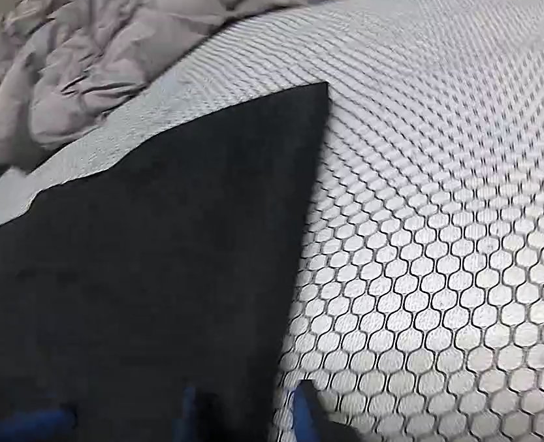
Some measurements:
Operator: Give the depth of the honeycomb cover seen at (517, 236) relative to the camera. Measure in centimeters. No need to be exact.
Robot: roughly 15 centimeters
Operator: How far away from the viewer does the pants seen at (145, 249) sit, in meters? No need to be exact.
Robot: roughly 0.24 meters
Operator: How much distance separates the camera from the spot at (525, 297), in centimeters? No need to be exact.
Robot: roughly 13 centimeters
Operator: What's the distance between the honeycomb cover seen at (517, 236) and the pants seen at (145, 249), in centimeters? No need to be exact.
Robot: roughly 20 centimeters
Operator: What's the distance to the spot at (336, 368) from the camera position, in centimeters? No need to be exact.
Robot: roughly 15 centimeters
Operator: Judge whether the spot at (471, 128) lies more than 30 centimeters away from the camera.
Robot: no
